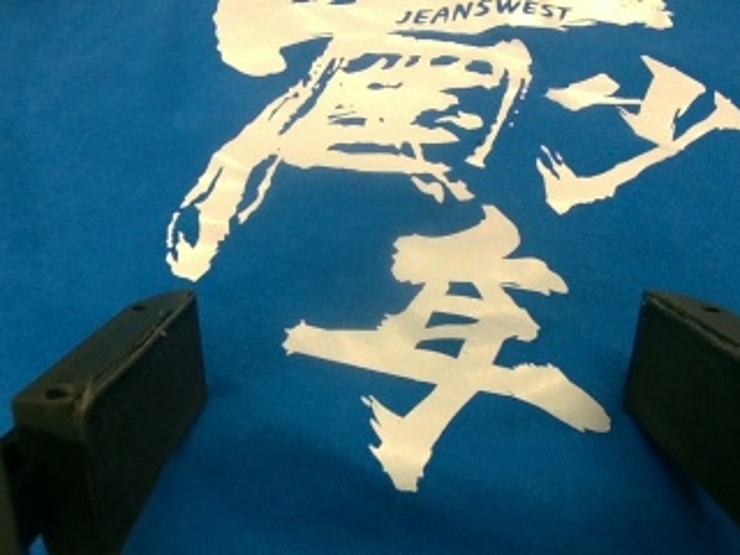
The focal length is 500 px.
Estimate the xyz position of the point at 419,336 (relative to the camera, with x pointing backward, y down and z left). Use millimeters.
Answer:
(-103, 12, -10)

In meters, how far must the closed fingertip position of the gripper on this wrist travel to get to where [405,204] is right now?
0.03

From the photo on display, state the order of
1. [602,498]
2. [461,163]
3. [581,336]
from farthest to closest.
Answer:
1. [461,163]
2. [581,336]
3. [602,498]

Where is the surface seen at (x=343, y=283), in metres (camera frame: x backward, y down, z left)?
(-0.109, 0.001, 0.006)

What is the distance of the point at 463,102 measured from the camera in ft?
0.45

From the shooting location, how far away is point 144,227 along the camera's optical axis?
118 mm

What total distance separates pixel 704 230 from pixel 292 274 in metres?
0.10

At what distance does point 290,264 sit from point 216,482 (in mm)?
49

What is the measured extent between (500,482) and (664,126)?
0.353 feet

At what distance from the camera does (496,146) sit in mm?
129

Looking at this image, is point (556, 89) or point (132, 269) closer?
point (132, 269)

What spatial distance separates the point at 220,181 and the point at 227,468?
7.2 cm

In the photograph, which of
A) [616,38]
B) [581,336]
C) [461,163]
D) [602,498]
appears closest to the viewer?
[602,498]

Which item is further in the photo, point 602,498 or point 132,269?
point 132,269

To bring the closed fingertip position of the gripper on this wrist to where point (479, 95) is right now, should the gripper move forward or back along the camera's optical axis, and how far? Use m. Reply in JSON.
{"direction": "forward", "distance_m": 0.026}

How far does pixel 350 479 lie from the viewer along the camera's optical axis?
0.250 ft

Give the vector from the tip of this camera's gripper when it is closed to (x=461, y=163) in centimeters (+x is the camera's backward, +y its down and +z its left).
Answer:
(-1.4, -3.5, -1.5)

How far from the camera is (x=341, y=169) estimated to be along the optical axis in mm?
125

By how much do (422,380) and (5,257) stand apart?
0.298ft

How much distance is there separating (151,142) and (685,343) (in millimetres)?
127

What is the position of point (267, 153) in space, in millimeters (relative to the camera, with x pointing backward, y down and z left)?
(-129, -32, 26)

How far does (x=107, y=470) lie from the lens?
0.192ft

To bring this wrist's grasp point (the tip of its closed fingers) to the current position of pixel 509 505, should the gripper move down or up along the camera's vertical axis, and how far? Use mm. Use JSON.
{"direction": "down", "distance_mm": 27}

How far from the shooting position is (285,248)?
11.4 centimetres

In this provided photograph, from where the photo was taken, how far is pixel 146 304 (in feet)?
0.26

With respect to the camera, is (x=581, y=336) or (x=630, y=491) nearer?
(x=630, y=491)

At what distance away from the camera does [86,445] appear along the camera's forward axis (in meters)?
0.06
